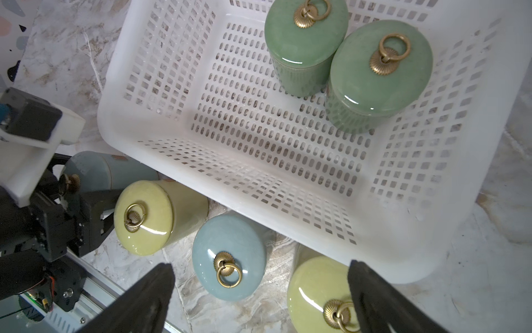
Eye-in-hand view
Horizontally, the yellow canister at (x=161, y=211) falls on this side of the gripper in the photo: left
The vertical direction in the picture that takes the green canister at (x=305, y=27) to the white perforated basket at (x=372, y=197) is down.
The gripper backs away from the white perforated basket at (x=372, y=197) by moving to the left.
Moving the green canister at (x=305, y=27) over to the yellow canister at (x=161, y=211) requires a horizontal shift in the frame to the left.
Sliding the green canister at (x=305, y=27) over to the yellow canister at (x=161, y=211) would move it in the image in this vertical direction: down.
